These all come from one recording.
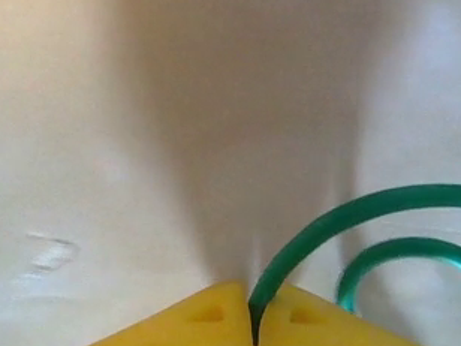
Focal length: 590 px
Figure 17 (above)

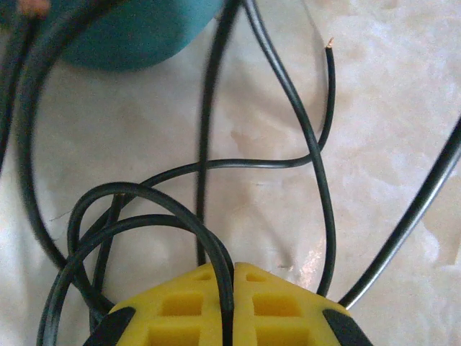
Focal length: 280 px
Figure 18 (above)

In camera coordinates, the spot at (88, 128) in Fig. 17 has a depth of 9.3 centimeters.
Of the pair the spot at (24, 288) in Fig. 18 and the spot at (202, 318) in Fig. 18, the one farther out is the spot at (24, 288) in Fig. 18.
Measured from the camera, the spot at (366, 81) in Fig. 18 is 14.1 centimeters away.
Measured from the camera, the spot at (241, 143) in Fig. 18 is 11.8 centimeters away.
